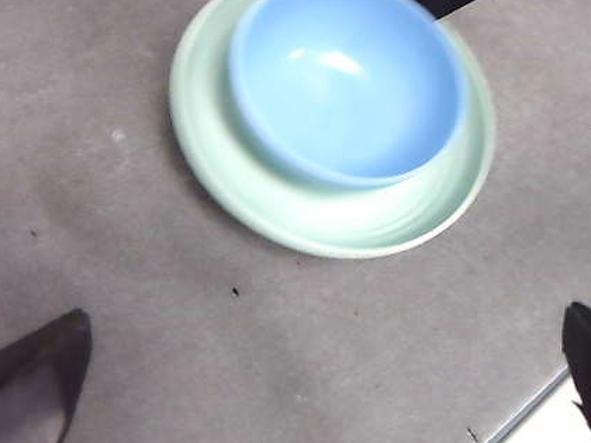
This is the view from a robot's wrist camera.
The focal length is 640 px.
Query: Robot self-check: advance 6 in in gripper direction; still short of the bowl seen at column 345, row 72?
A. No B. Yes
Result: B.
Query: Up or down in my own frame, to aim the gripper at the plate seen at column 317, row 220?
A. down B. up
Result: A.
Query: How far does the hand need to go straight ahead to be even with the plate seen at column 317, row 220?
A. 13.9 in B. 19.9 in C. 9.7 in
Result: C.
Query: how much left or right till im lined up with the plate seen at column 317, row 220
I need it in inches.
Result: 0.4 in to the left
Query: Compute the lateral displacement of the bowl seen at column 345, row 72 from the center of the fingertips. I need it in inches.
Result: 0.4 in to the right
